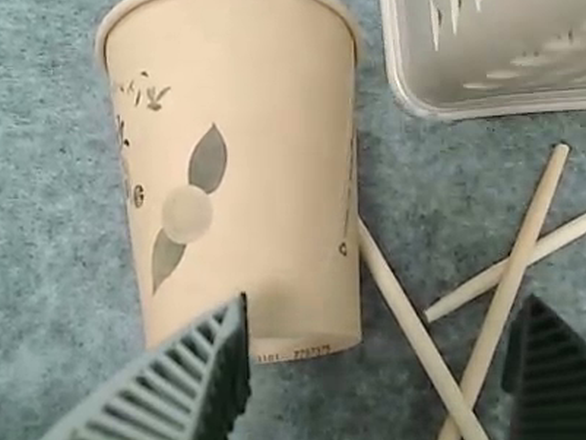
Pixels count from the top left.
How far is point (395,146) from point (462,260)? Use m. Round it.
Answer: Approximately 0.04 m
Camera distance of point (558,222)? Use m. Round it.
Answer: Approximately 0.19 m
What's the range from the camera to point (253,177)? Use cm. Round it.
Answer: Approximately 15 cm
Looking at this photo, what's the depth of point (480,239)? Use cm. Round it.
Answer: Approximately 19 cm
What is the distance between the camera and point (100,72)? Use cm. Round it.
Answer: Approximately 20 cm
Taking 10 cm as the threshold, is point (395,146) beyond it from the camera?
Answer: Yep
